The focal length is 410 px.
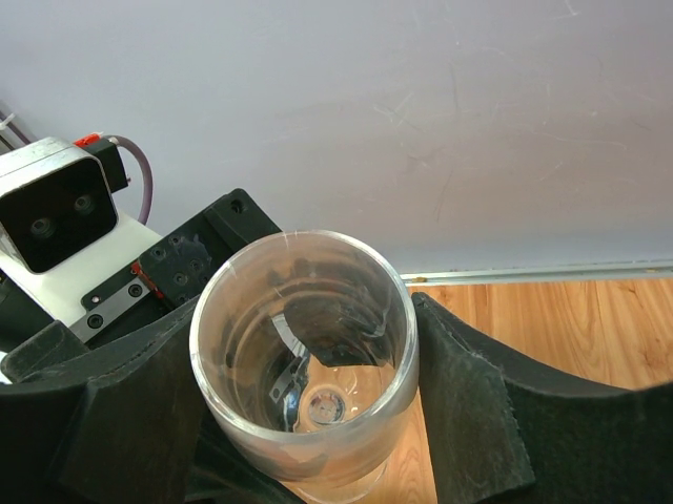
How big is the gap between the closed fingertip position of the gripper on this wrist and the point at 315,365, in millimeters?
24

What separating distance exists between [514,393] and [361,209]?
51.3cm

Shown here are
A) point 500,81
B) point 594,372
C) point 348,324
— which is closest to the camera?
point 348,324

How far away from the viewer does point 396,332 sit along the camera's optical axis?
12.5 cm

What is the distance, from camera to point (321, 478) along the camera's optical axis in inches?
4.24

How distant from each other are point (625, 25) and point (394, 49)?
0.654 feet

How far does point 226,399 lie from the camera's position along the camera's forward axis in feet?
0.379

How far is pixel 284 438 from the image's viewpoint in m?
0.092

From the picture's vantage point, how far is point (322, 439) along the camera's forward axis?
3.70 inches

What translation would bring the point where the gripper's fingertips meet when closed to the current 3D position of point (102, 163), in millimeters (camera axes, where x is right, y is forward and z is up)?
(-91, 22, 56)

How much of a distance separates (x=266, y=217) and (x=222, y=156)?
1.211 feet

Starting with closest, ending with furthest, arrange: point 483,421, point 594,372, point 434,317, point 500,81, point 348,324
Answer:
point 483,421 < point 434,317 < point 348,324 < point 500,81 < point 594,372

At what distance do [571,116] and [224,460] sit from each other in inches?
17.95

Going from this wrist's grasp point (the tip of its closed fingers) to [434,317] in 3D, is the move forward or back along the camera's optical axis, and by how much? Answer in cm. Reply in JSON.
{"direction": "back", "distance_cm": 3.0}

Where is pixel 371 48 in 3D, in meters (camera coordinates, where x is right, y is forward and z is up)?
(0.038, 0.401, 0.198)

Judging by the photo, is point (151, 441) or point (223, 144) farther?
point (223, 144)

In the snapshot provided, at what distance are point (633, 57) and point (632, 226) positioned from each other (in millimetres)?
239

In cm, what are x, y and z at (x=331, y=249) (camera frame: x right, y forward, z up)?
(0.0, 12.2, 0.0)

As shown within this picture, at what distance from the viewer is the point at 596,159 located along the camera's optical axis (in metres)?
0.456

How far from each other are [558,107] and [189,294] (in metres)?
0.414

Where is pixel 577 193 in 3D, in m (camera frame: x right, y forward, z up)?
(0.299, 0.496, 0.068)

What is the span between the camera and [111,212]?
0.180m

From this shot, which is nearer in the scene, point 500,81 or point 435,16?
point 435,16

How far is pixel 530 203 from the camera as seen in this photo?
519mm

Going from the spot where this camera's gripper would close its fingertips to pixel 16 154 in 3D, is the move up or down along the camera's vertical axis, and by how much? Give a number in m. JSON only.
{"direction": "up", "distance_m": 0.056}

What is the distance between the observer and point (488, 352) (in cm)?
9.0

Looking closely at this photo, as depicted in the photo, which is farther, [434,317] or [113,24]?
[113,24]
